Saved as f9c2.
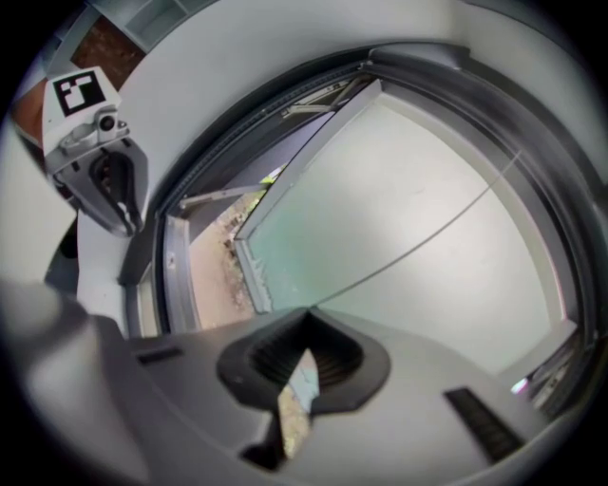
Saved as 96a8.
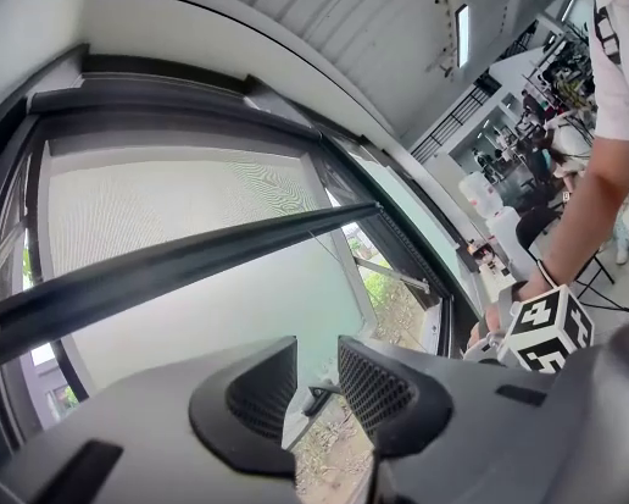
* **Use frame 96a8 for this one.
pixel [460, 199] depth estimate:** 244.7 centimeters
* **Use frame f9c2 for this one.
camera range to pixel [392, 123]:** 28.0 centimeters
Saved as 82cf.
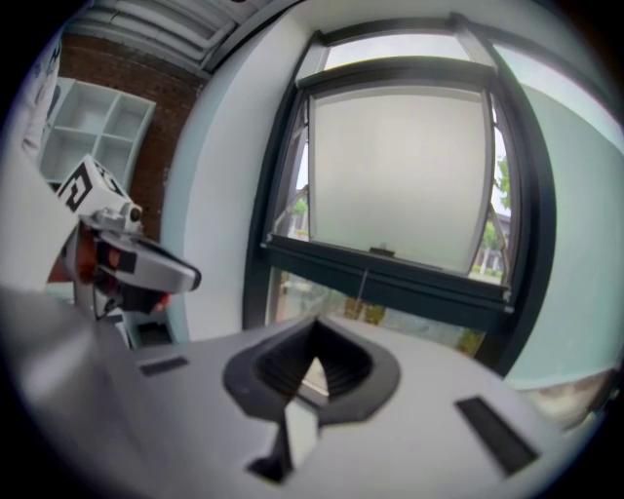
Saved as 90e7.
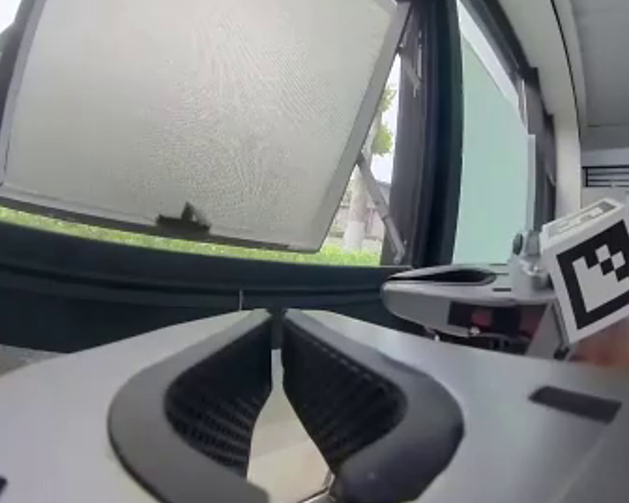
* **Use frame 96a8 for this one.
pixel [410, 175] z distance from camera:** 284.7 centimeters
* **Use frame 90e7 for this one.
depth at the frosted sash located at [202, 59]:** 43.7 centimeters
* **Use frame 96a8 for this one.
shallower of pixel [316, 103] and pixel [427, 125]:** pixel [316, 103]
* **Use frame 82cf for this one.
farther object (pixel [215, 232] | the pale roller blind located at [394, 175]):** the pale roller blind located at [394, 175]
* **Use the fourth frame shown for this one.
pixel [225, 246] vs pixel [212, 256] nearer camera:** pixel [212, 256]
